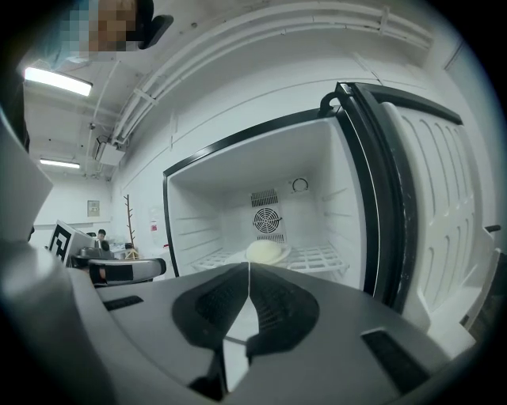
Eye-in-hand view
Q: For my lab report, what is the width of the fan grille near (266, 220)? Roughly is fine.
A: 8 cm
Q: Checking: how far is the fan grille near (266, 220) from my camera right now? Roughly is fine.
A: 37 cm
